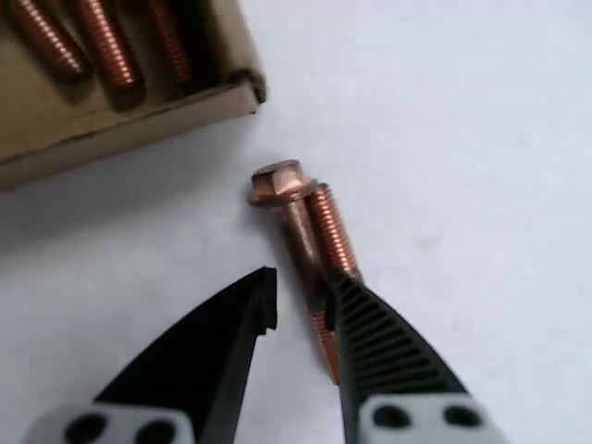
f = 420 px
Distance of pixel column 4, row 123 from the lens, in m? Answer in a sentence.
From where the picture was taken, pixel column 4, row 123 is about 0.126 m away.
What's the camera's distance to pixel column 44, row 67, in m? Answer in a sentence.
Pixel column 44, row 67 lies at roughly 0.125 m from the camera.
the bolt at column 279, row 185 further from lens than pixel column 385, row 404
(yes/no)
yes
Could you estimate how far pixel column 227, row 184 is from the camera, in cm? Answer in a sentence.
In this image, the depth of pixel column 227, row 184 is roughly 13.5 cm.
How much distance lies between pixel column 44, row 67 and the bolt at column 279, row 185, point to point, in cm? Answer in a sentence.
The real-world distance between pixel column 44, row 67 and the bolt at column 279, row 185 is approximately 7.9 cm.
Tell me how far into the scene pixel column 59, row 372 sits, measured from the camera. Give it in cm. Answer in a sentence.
Pixel column 59, row 372 has a depth from the camera of 13.9 cm.
